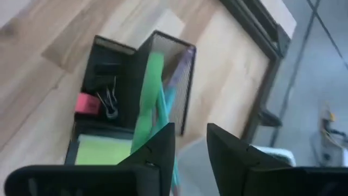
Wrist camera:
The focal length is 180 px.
> What's the gripper-frame vertical offset between the gripper's line and the purple pen @ x=186, y=58 (inches)?
up: 1.1 inches
> How far is the black binder clips @ x=109, y=100 from my fingertips (inches)?
about 6.5 inches
> Along the approach axis, how far is the purple pen @ x=186, y=58 ahead of the jaws (inches)?
about 4.0 inches
